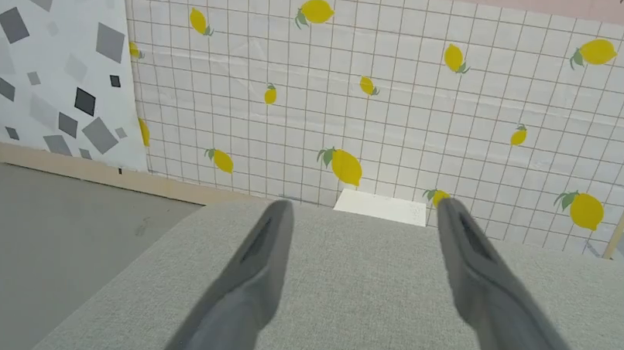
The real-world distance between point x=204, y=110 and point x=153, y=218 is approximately thirty-three centimetres.
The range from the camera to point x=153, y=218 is one hundred seven centimetres.
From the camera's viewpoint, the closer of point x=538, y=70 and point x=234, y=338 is point x=234, y=338.
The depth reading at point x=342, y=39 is eighty-three centimetres.
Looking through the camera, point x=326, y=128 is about ninety-three centimetres away.
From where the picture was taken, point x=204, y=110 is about one hundred centimetres away.
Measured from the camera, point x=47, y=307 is seventy-eight centimetres away.
